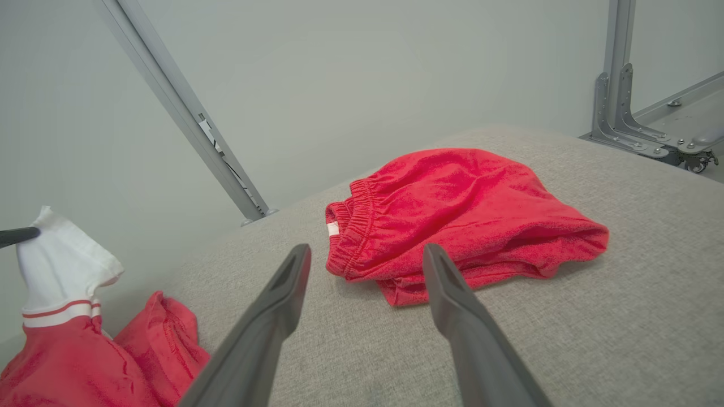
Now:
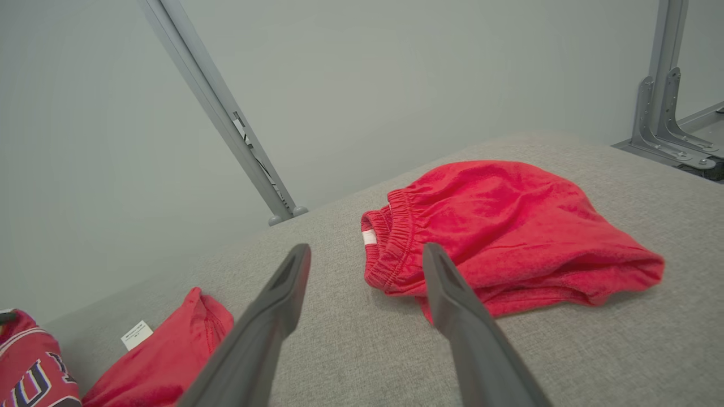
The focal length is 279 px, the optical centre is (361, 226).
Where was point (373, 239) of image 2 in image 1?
[337, 230]
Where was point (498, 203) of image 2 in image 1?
[455, 187]
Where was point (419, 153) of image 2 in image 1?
[391, 152]
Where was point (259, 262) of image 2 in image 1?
[225, 261]
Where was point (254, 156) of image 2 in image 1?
[223, 159]
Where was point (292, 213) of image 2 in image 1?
[264, 215]
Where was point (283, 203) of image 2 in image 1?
[255, 206]
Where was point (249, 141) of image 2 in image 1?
[217, 146]
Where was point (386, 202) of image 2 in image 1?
[350, 194]
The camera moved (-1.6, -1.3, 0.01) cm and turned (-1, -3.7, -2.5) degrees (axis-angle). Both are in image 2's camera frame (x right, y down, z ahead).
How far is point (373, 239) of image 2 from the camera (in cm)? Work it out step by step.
In image 1: (337, 230)
Lens distortion: small
Corrected for the turn = (337, 230) rotated by (1, 3.7, 2.5) degrees = (355, 224)
Shift in x = 355 - 373 = -18 px
Pixels from centre = 355 - 361 = -6 px
Depth = (focal length * move right - pixels from centre * move ahead) / shift = (279 * (-1.6) - (-6) * 0.01) / (-18) = (-446.4 - (-0.06)) / (-18) = -446.34 / (-18) = 24.8 cm
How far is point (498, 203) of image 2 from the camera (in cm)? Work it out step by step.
In image 1: (455, 187)
Lens distortion: small
Corrected for the turn = (455, 187) rotated by (1, 3.7, 2.5) degrees = (478, 186)
Shift in x = 478 - 498 = -20 px
Pixels from centre = 478 - 361 = 117 px
Depth = (focal length * move right - pixels from centre * move ahead) / shift = (279 * (-1.6) - 117 * 0.01) / (-20) = (-446.4 - 1.17) / (-20) = -447.57 / (-20) = 22.4 cm
